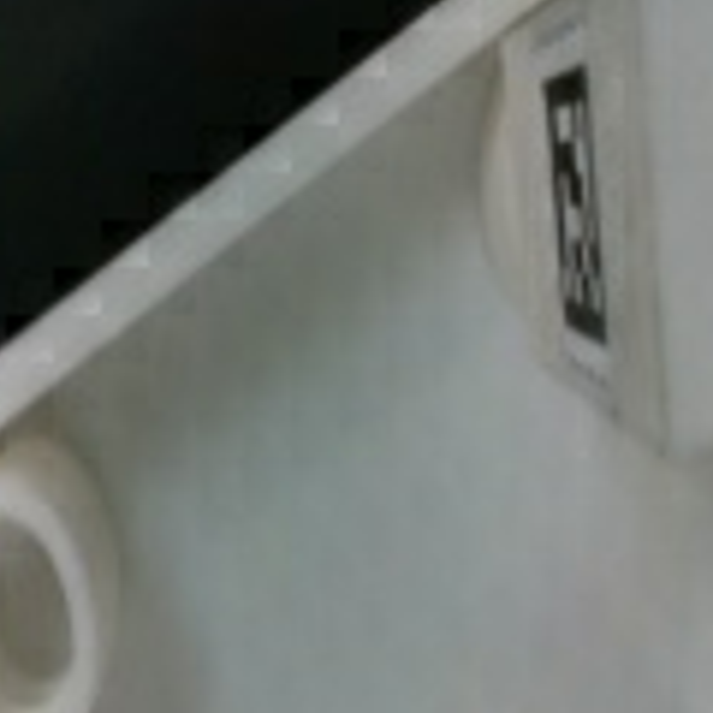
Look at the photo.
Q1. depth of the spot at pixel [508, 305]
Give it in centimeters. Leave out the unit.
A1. 18.9

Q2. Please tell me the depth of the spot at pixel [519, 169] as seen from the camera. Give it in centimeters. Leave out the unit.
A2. 15.6

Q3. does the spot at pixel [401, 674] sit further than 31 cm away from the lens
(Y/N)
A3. N.

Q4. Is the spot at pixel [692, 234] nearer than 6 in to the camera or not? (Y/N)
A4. Y.

